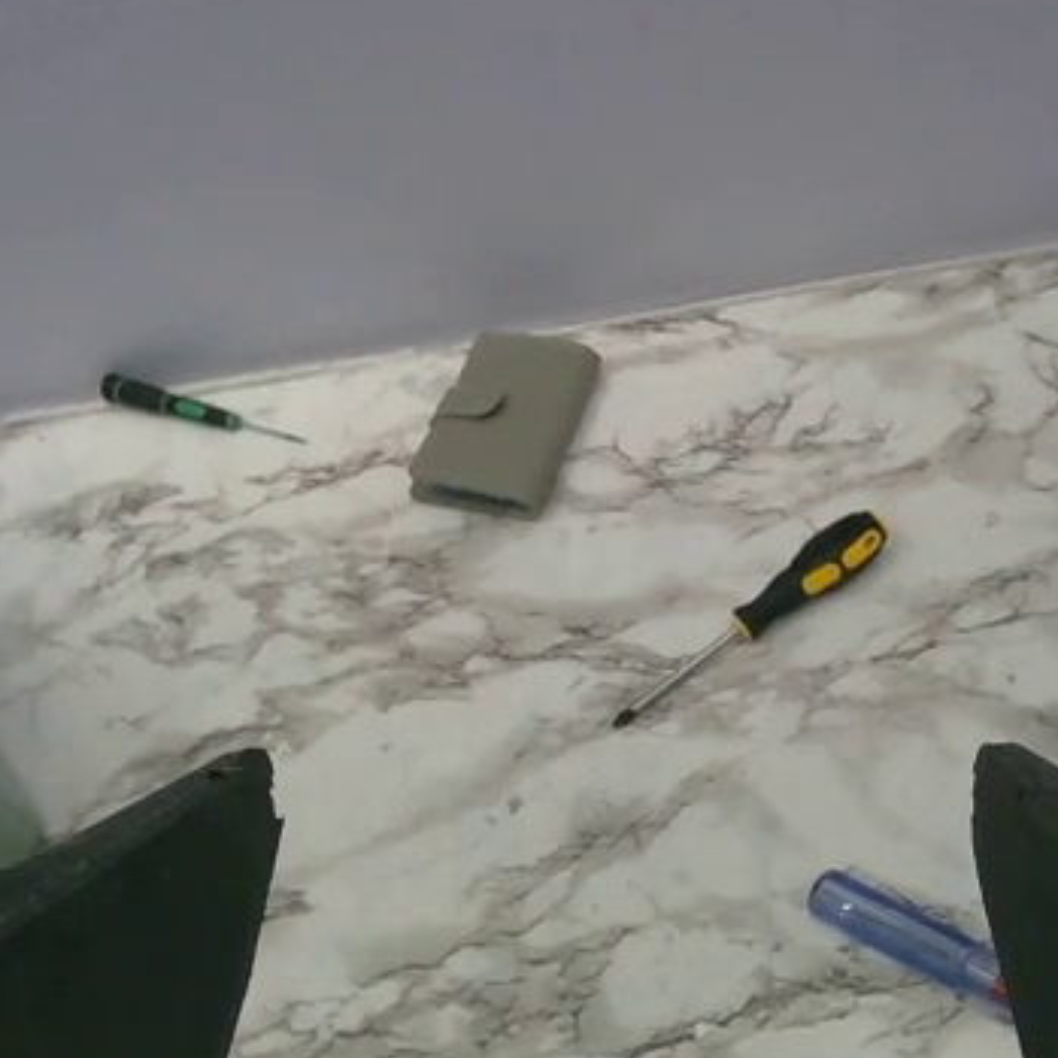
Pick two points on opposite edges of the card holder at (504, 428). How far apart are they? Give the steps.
Actual span ≈ 7.4 cm
Opposite edges: (443, 400), (565, 448)
Span in the image = √((565 − 443)² + (448 − 400)²) = 131 px
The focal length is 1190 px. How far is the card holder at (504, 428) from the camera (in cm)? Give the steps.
Distance from the camera = focal length × actual span / span in the image = 1190 × 7.4 / 131 = 67.2 cm
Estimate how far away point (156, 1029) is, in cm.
11.4
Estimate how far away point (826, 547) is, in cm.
55.5
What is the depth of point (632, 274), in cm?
66.8
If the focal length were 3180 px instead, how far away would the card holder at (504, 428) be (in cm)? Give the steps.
Distance from the camera = focal length × actual span / span in the image = 3180 × 7.4 / 131 = 179.6 cm
